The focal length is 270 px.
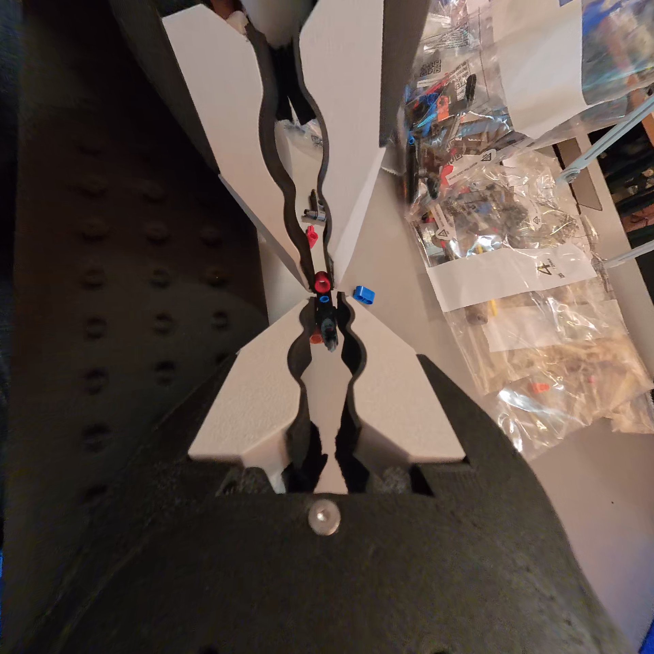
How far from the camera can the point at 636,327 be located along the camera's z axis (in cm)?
41.5

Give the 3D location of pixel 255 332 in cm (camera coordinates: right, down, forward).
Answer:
(-3.6, 0.3, 13.9)

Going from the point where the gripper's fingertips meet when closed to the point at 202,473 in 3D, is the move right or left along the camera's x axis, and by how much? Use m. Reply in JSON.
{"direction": "left", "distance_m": 0.028}

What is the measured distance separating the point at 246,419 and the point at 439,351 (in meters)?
0.188

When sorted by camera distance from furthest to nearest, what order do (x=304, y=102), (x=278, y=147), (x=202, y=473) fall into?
(x=278, y=147)
(x=304, y=102)
(x=202, y=473)

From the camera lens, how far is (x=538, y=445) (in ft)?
0.663

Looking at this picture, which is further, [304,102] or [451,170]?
[451,170]

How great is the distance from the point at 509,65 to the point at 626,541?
17.21 inches

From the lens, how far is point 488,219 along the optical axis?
254 millimetres

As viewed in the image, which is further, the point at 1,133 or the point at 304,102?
the point at 1,133

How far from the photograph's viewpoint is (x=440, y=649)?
1.44 inches

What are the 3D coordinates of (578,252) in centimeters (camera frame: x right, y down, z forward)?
(24.5, -7.3, 26.7)

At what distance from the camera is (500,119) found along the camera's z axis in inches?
8.24

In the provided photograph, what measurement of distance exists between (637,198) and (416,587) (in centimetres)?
222.2

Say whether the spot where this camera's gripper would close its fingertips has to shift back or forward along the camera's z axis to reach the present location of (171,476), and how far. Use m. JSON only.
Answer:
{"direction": "back", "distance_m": 0.093}

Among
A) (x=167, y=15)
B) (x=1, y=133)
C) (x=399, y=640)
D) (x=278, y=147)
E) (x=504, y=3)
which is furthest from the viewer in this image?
(x=1, y=133)

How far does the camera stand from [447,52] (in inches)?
9.20

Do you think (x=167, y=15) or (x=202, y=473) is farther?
(x=167, y=15)

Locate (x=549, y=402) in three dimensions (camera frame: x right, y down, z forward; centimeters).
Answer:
(17.9, 6.1, 22.0)

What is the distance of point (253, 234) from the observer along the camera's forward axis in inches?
5.95

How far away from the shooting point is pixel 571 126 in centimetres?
21.1

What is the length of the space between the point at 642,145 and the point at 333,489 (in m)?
2.195

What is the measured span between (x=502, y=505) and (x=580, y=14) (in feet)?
0.861

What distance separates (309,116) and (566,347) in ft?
0.966

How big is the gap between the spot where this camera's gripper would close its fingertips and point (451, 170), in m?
0.168

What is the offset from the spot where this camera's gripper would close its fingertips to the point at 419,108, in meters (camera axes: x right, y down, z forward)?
(0.072, -0.157, 0.063)

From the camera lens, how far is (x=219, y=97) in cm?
9.1
